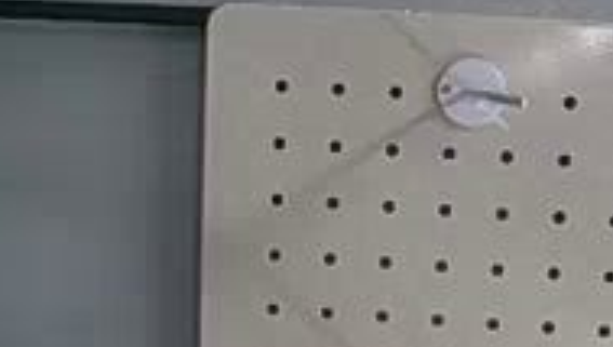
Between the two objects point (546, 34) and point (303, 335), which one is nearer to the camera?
point (546, 34)

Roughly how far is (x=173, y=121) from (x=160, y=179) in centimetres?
3.4

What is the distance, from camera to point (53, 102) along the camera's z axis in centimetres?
41.3

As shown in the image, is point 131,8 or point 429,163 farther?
point 131,8

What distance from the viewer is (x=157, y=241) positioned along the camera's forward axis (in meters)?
0.411

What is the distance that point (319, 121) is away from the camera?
361mm

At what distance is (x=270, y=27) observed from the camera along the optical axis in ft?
1.183

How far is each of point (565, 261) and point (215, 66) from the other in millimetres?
204

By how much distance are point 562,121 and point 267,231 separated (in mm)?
160

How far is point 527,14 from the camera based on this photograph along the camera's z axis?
1.221ft

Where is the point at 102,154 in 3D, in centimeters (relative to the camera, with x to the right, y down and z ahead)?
(-11.4, -1.0, 41.1)

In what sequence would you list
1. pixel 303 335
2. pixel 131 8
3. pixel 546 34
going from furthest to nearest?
pixel 131 8 → pixel 303 335 → pixel 546 34

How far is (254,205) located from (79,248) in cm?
11.8

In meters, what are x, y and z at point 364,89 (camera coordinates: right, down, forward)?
(0.030, -0.042, 0.356)

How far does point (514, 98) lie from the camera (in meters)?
0.337

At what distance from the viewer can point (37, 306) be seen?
16.71 inches

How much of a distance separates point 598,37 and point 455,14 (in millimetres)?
71

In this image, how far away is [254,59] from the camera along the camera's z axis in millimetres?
363

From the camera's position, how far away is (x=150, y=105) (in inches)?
15.93

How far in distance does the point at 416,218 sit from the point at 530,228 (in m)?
0.058

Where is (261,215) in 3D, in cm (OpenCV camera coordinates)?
(-2.3, 2.2, 36.9)

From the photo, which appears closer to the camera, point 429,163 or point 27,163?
point 429,163

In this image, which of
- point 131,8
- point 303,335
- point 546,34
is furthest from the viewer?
point 131,8
